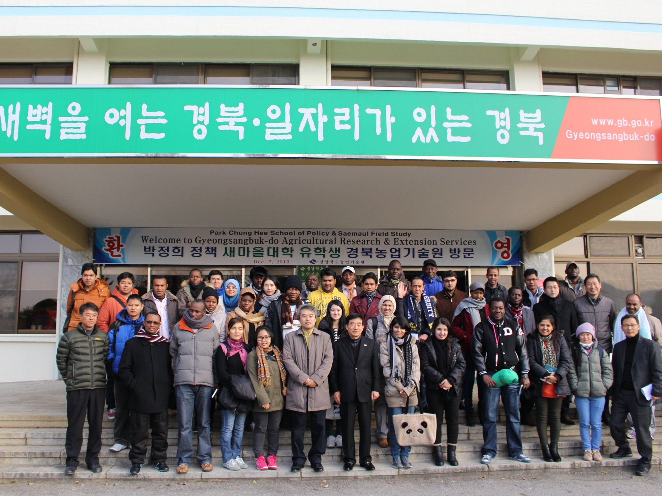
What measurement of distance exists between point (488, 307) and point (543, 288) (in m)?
1.95

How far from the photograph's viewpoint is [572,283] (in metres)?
6.58

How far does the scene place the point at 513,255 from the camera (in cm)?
851

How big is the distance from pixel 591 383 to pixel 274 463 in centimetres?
347

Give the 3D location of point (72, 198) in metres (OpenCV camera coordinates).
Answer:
(-3.67, -0.70, 6.54)

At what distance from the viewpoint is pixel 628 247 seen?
30.6 feet

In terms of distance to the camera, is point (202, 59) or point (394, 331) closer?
point (394, 331)

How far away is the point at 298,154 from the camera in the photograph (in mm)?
5288

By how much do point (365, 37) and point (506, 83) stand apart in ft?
9.86

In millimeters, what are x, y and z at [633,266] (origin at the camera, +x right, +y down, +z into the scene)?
(5868, 357, 9274)

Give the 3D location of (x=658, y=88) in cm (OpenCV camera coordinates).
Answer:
(647, -316, 946)

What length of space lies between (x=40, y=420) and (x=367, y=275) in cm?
417

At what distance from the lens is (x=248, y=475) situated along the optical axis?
458 cm

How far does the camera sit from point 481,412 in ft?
17.5

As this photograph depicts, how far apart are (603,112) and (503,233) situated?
3.13 m

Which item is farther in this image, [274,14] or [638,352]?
[274,14]

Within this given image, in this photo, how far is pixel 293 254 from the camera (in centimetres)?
817

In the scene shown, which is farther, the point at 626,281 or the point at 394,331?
the point at 626,281

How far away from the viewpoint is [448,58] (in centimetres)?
897

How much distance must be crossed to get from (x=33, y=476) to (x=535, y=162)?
20.7 feet

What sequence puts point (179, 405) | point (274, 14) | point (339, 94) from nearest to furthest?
point (179, 405) < point (339, 94) < point (274, 14)

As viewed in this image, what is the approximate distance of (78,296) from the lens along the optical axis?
5648 millimetres

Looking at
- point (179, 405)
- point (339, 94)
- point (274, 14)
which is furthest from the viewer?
point (274, 14)
